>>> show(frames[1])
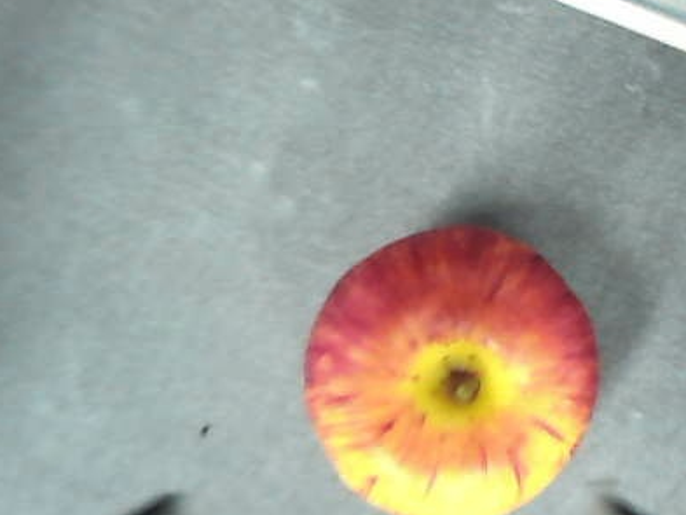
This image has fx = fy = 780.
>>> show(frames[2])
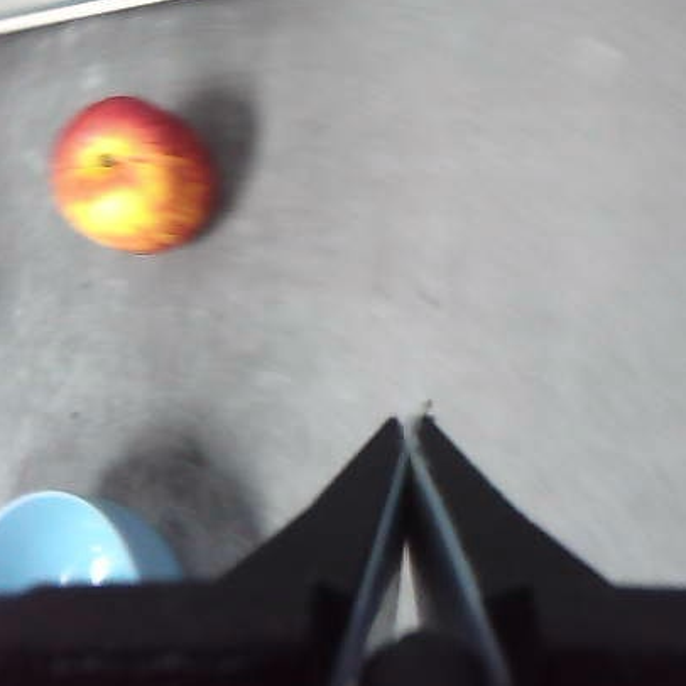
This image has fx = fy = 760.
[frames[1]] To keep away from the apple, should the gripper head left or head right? Left
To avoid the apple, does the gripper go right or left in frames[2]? Right
